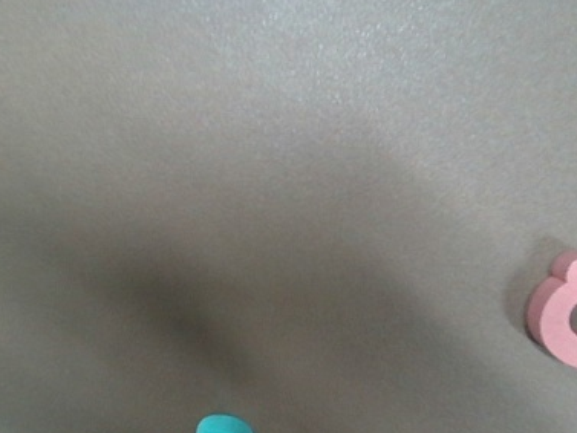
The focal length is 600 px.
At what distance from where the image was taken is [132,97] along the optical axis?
139 millimetres

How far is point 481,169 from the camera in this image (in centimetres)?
14.2

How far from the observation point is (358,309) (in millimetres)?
147

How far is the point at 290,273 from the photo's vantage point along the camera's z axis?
0.145m

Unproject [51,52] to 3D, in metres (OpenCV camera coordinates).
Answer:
(-0.054, -0.037, 0.137)

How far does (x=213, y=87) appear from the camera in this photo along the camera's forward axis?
0.455ft

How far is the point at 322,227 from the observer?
143mm

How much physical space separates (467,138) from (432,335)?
0.049m

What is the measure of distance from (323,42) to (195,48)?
2.9 centimetres

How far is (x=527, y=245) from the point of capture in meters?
0.145

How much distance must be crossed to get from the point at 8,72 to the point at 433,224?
106 millimetres

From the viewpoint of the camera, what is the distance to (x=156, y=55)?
5.41 inches

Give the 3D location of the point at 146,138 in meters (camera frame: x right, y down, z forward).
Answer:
(-0.033, -0.018, 0.140)

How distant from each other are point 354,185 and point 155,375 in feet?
0.227

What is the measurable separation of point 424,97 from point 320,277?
1.92 inches

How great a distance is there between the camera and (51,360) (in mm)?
148

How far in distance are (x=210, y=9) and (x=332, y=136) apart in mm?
39

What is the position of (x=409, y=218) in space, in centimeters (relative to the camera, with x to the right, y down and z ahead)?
(2.9, 0.1, 14.3)
